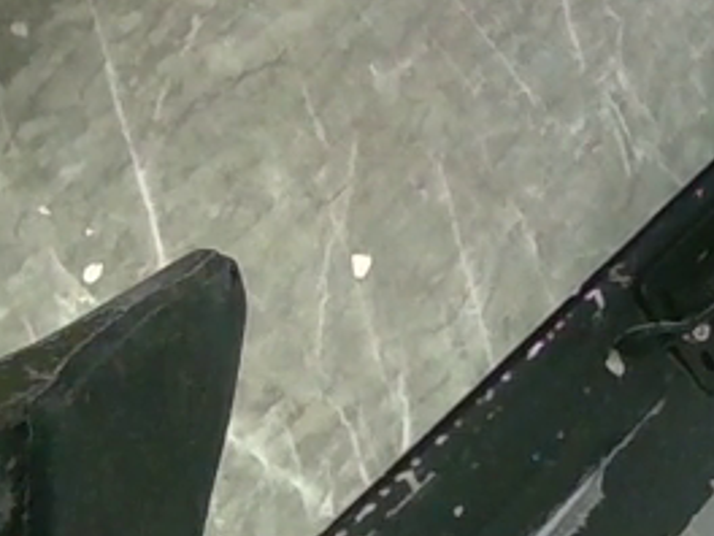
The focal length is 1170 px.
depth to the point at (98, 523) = 10.8 cm
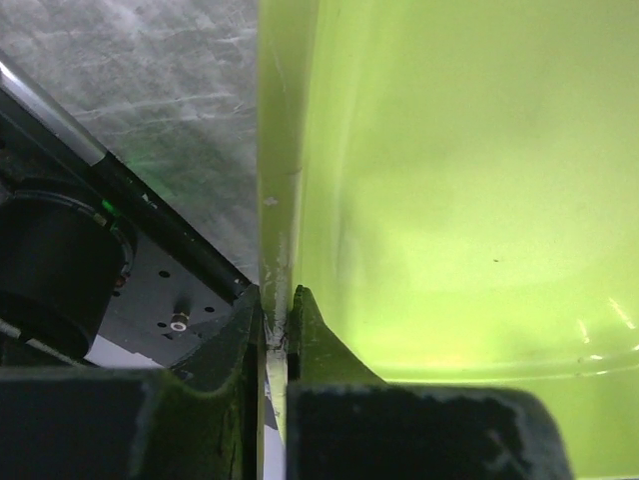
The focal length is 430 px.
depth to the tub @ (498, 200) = 21.0 cm
